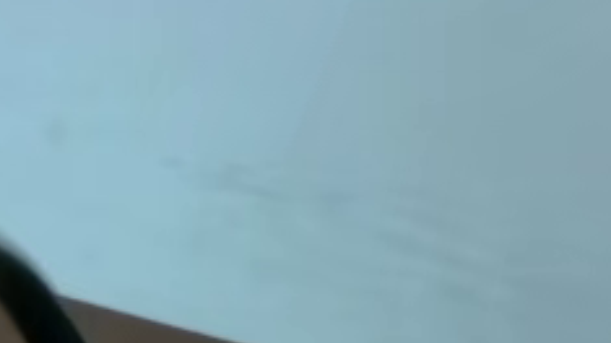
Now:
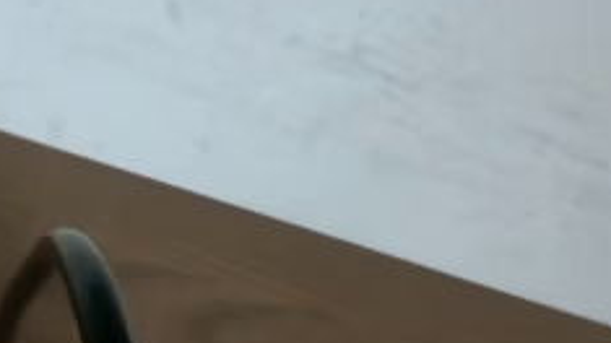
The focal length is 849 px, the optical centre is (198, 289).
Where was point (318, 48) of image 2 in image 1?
[196, 168]
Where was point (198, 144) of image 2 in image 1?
[88, 257]
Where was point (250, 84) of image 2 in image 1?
[135, 201]
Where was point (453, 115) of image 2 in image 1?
[326, 226]
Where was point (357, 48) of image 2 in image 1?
[233, 167]
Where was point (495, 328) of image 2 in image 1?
out of view
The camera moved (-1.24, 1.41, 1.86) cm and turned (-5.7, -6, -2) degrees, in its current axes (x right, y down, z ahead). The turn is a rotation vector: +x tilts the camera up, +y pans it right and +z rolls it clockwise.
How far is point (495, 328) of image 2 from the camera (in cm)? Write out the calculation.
In image 1: out of view, so can't triangulate
Depth by eye: about 61.7 cm
